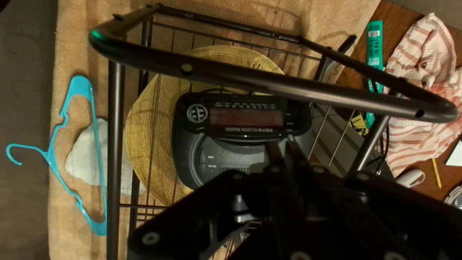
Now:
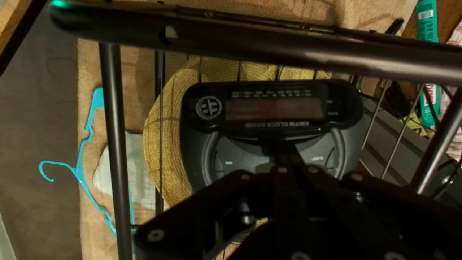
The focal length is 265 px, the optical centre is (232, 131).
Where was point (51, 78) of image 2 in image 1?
[9, 54]
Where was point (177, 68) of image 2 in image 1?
hidden
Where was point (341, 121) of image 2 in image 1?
[296, 129]
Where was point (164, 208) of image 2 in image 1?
[141, 193]
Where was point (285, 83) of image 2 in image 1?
[256, 97]
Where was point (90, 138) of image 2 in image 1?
[64, 124]
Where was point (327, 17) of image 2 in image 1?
[294, 28]
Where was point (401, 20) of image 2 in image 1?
[354, 36]
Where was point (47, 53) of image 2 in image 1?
[5, 27]
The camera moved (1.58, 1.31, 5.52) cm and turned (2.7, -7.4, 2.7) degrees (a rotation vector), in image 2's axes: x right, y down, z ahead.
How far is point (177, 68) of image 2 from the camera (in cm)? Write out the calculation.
In image 1: hidden, so can't triangulate
Depth by eye ≈ 51.2 cm
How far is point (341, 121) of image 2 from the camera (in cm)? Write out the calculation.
In image 1: (296, 129)
Lens distortion: small
Without the rotation = (296, 129) rotated by (-2.7, 7.4, -2.7) degrees = (334, 138)
Parallax in y = 138 - 121 = 17 px
Pixels from centre = 138 - 131 = 7 px
Depth = (focal length * move down - pixels from centre * move ahead) / parallax = (265 * 1.31 - 7 * 5.52) / 17 = (347.15 - 38.64) / 17 = 308.51 / 17 = 18.1 cm
